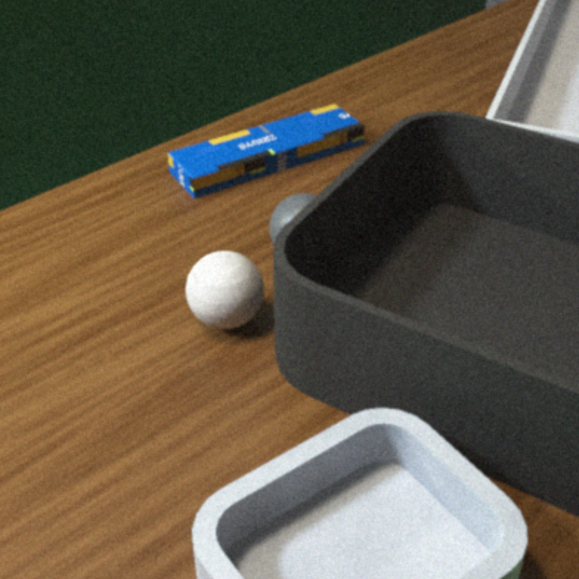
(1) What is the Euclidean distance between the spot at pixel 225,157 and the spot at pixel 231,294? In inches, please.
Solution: Approx. 6 in
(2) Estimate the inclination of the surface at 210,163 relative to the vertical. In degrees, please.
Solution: Approx. 89°
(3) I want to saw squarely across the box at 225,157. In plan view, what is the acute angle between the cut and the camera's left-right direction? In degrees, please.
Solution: Approx. 60°
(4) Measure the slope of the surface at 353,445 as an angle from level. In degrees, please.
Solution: Approx. 90°
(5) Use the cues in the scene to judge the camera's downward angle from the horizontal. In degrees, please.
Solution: Approx. 39°
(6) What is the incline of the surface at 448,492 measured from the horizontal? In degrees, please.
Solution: Approx. 90°
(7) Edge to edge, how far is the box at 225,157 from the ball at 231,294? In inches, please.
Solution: Approx. 4 in
